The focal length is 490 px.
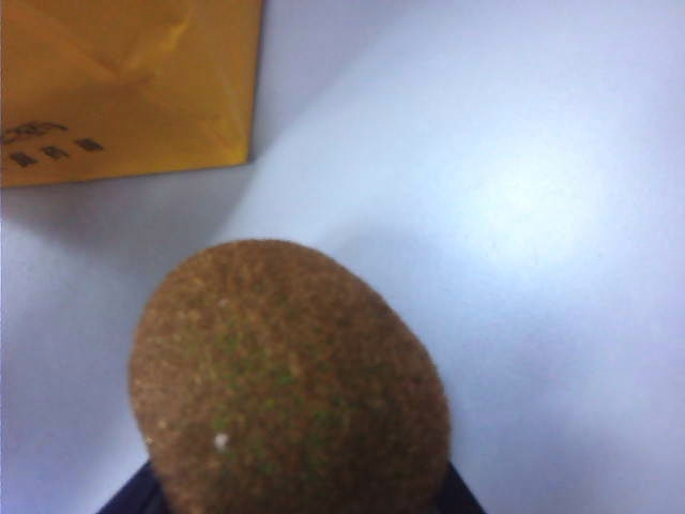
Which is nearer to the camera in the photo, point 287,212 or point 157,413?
point 157,413

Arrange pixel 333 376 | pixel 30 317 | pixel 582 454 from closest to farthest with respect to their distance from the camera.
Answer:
pixel 333 376
pixel 582 454
pixel 30 317

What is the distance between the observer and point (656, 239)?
0.117m

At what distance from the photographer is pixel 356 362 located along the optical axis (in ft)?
0.255

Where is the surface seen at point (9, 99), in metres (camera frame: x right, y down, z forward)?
(-0.076, -0.035, 0.109)

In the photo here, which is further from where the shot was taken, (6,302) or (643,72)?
(6,302)

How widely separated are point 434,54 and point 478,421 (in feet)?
0.341

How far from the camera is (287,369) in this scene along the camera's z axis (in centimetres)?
7.6

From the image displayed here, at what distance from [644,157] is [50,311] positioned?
0.187m

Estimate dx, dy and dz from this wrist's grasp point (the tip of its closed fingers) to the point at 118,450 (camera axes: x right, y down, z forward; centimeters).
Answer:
(-6.1, 2.2, 5.3)

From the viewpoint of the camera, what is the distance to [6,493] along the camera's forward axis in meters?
0.158

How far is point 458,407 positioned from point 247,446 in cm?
6.7

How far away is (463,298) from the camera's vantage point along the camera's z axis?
12.8 centimetres

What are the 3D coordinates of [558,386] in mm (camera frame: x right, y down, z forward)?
(50, 31, 117)

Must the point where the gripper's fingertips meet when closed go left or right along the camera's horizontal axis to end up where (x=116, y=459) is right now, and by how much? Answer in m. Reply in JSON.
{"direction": "left", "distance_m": 0.062}

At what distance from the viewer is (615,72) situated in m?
0.128

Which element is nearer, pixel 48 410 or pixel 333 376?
pixel 333 376

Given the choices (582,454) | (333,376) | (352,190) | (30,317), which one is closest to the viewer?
(333,376)

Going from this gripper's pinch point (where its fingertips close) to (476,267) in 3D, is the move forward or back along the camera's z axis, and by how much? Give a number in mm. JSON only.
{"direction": "forward", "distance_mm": 33}

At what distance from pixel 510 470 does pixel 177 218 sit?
122mm

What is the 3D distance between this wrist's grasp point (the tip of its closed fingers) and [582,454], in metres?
0.065

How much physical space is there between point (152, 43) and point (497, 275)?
0.098 m

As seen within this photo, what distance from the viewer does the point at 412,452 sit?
7.7 centimetres

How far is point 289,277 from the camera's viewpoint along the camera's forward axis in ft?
0.295

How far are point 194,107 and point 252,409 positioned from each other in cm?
8.4

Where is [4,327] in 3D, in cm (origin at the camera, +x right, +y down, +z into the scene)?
(-12.2, 2.5, 17.3)

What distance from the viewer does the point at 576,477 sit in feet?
0.367
